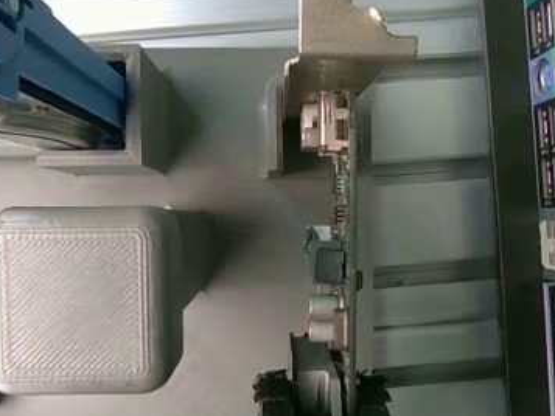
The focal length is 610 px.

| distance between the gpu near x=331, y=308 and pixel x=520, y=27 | 13.1 centimeters |
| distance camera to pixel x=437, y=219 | 23.6 centimeters |
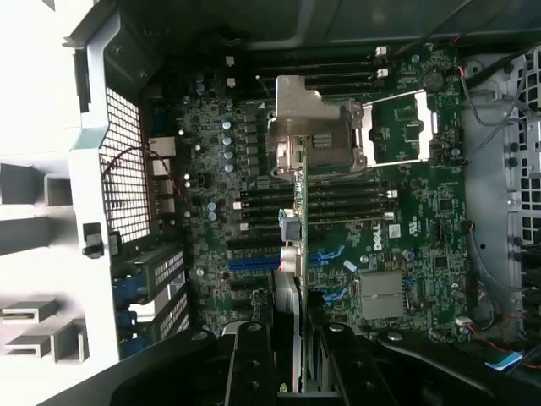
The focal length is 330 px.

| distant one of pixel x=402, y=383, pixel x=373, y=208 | pixel x=373, y=208 |
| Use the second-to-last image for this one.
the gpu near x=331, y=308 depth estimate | 15.2 centimeters |
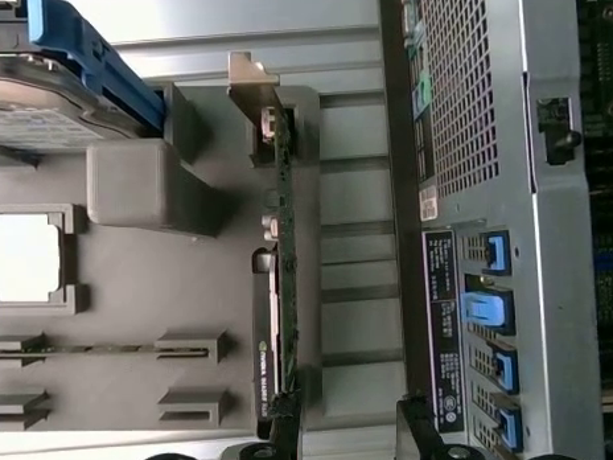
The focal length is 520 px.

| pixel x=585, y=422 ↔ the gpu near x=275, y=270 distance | 14.0 centimeters |
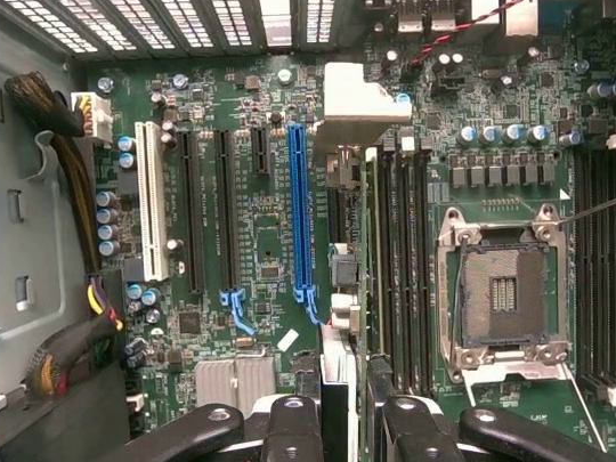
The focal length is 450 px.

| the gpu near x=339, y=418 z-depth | 12.8 centimeters |
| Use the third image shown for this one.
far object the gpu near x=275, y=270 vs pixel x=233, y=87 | the gpu near x=275, y=270 |
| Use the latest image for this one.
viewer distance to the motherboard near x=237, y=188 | 25.6 centimeters |
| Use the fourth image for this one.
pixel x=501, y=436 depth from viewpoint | 9.3 centimeters |
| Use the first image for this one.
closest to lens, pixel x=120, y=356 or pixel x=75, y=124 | pixel x=120, y=356 |
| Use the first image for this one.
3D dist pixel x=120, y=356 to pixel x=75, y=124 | 9.2 centimeters |
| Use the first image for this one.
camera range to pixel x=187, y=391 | 23.2 centimeters |
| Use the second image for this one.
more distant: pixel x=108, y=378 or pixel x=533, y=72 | pixel x=533, y=72 |
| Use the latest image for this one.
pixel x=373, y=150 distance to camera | 23.6 centimeters |
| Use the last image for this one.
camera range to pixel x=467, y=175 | 25.6 centimeters |
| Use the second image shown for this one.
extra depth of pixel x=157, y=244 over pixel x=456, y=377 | 21.6 centimeters |
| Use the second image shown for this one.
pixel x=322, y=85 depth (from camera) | 32.5 centimeters |
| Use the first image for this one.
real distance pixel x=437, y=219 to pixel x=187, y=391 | 11.7 centimeters |
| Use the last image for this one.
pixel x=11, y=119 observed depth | 19.8 centimeters |
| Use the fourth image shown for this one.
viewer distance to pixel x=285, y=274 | 25.8 centimeters |
